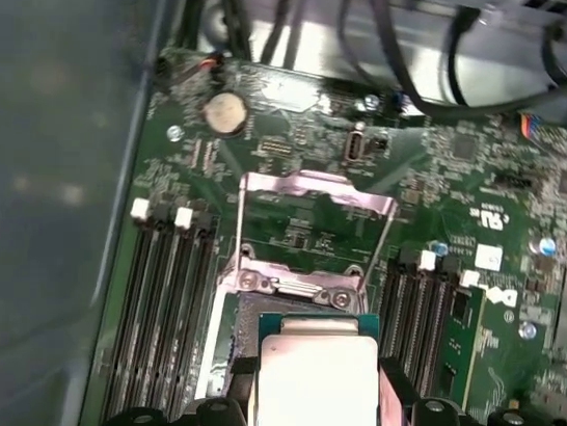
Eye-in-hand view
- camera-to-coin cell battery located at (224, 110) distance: 0.20 metres
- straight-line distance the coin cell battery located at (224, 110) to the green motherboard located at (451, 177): 0.12 metres
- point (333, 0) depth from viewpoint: 0.22 metres
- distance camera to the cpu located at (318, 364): 0.15 metres
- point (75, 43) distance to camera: 0.14 metres
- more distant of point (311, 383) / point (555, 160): Point (555, 160)
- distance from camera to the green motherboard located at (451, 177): 0.21 metres
